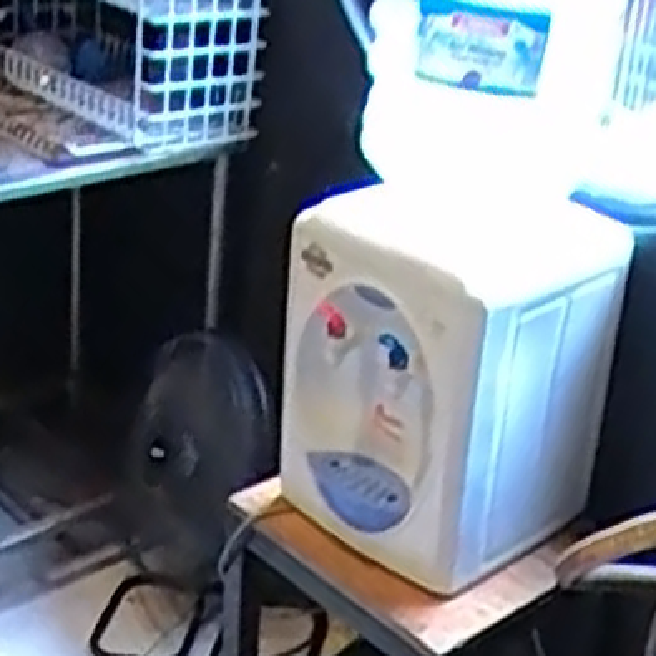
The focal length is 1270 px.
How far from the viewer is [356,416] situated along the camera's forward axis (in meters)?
1.57

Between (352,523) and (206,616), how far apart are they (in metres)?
0.52

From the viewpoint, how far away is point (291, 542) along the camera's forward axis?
164.2cm

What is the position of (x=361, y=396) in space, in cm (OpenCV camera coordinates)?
(4.1, 8.3, 154.7)

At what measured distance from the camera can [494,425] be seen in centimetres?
143.8

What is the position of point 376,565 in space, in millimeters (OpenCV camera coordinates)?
(61, 301, 1609)

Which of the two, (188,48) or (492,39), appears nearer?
(492,39)

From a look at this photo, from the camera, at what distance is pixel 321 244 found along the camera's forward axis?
1466 millimetres

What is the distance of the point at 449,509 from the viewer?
150.2cm

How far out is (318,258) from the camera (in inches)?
57.70

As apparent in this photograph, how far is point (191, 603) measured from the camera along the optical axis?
2.13 metres

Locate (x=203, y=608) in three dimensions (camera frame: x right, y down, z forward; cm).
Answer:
(-19.9, 45.0, 203.6)

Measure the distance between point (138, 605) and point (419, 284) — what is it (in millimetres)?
1005

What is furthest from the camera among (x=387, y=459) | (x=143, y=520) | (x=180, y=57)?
(x=143, y=520)

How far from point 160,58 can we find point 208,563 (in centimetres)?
79.6

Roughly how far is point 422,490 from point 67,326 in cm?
98.2

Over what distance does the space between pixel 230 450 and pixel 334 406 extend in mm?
280

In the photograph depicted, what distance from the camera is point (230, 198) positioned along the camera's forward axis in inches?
77.54

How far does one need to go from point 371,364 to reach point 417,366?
85 mm

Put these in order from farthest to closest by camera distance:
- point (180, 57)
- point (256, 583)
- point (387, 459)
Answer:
point (256, 583)
point (180, 57)
point (387, 459)

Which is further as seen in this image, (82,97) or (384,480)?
(82,97)

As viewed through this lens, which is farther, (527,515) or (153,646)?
(153,646)

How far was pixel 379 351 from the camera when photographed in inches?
57.72
